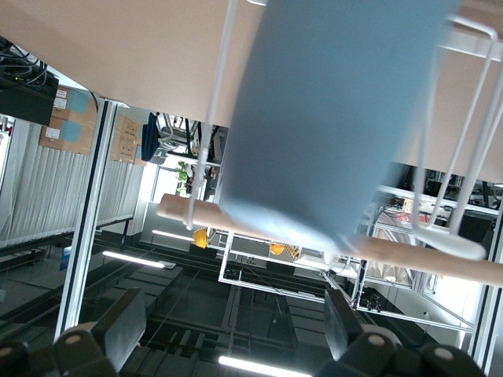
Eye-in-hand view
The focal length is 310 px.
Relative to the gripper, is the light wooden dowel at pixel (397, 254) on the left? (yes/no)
no
